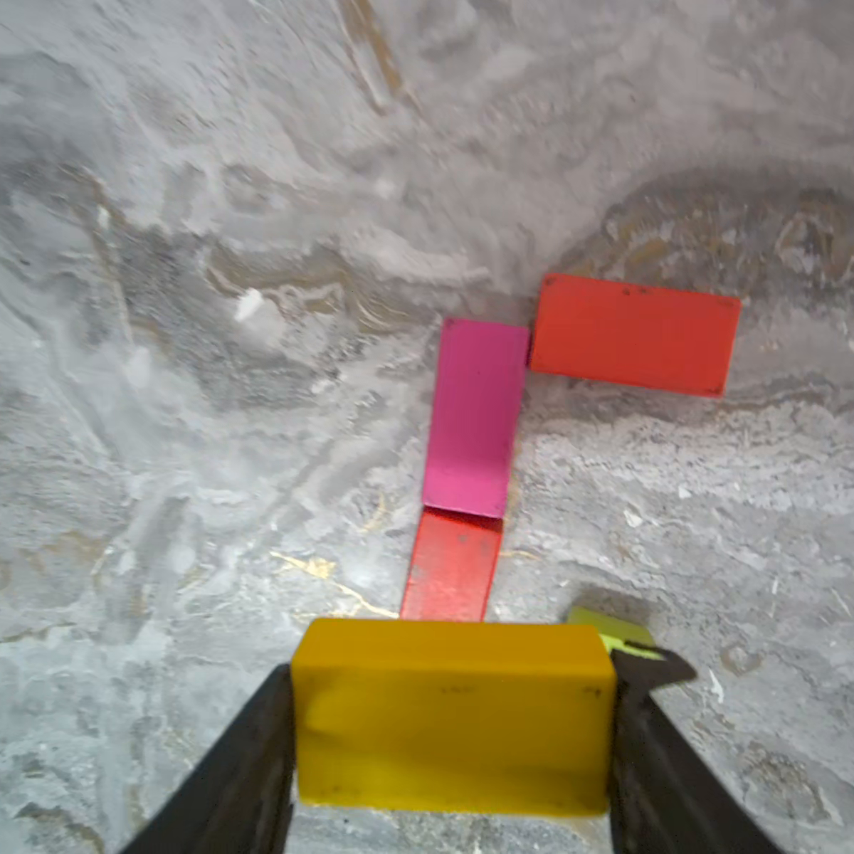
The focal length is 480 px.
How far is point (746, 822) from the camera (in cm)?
5.9
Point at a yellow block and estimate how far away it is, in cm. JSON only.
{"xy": [444, 716], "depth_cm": 8.4}
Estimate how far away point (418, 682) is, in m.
0.083
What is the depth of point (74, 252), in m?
0.177
